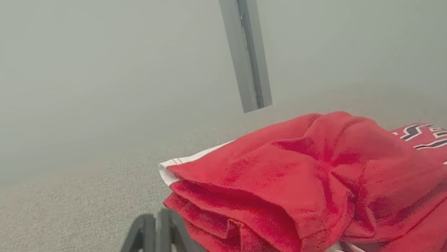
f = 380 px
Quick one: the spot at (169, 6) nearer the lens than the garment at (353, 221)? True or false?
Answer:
False
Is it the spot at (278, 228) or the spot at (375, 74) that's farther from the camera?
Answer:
The spot at (375, 74)
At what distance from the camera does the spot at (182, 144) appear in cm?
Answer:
Approximately 48.3 centimetres
